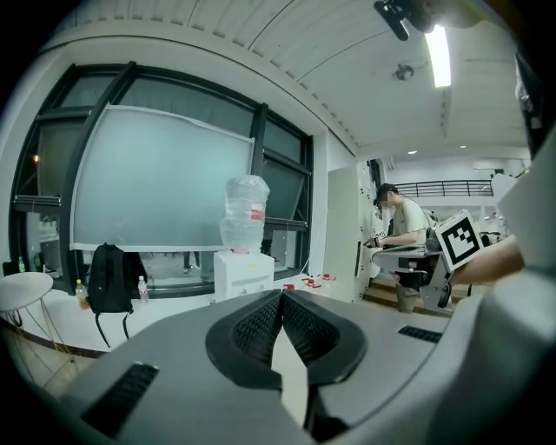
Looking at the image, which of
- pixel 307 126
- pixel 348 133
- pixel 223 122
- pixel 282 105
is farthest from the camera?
pixel 348 133

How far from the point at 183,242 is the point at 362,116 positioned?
9.715 feet

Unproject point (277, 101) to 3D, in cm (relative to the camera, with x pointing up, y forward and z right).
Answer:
(154.1, 130.8, -2.7)

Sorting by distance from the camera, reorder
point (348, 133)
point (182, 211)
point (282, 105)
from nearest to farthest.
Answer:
point (182, 211)
point (282, 105)
point (348, 133)

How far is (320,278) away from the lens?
1.439 meters

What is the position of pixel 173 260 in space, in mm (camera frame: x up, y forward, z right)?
(-337, 977, -962)

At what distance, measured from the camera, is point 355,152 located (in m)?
2.400

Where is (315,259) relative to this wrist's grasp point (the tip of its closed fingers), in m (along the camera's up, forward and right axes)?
(-0.443, 1.616, 0.485)

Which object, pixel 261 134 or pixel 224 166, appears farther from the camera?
pixel 261 134

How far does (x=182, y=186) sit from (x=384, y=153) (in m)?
3.284

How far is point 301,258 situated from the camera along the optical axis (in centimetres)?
191.8

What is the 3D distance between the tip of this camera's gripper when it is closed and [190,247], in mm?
1214

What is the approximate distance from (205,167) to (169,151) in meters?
0.356

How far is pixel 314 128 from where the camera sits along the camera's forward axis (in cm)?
174.9

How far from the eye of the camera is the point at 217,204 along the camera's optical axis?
1.174 meters

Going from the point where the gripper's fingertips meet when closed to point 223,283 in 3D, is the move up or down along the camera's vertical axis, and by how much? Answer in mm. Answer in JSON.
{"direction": "down", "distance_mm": 272}

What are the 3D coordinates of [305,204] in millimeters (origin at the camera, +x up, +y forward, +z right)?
(271, 1893, 376)

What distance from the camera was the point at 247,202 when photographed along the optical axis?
708 millimetres

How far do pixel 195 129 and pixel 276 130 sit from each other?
1104mm

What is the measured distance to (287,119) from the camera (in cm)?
162.9

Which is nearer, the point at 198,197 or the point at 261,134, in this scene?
the point at 198,197

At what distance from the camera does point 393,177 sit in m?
5.601

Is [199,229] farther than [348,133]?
No

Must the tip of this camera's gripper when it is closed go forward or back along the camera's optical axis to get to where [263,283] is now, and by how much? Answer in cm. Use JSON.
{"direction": "forward", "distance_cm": 66.6}

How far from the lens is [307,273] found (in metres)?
1.807

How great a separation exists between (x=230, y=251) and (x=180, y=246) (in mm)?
580

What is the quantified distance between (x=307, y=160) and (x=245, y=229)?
173.7cm
